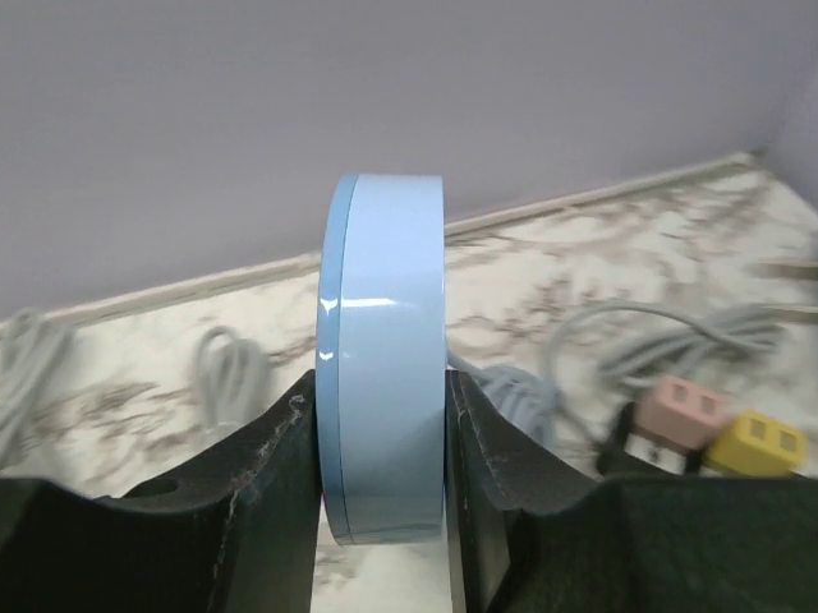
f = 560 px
1. A point one quarter of the way from the yellow plug at pixel <758, 447> toward the round light-blue socket at pixel <381, 345> lies on which side of the yellow plug at pixel <758, 447>, right or left?
[A] right [B] left
B
2. If the image were rotated a full 360 degrees, which side would the yellow plug at pixel <758, 447> be on, right or left?
[A] left [B] right
B
3. Were the photo printed and hung upside down on a wall, which of the round light-blue socket at pixel <381, 345> or the yellow plug at pixel <758, 447> would be seen nearer the ceiling?
[A] the yellow plug [B] the round light-blue socket
A
